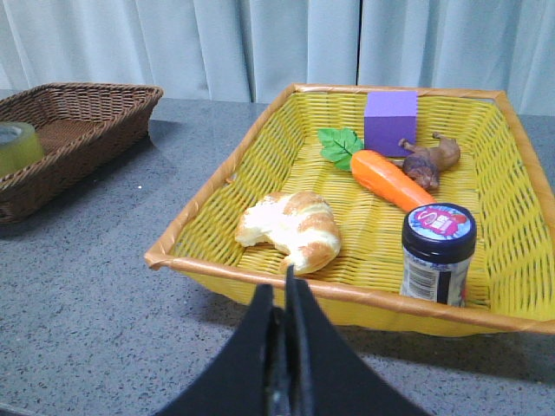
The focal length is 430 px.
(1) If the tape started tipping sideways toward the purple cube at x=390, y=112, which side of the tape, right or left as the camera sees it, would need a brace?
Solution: Right.
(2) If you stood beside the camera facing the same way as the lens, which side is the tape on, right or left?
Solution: Left.
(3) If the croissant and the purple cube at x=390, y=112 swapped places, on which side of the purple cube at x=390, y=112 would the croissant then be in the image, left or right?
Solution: Right.
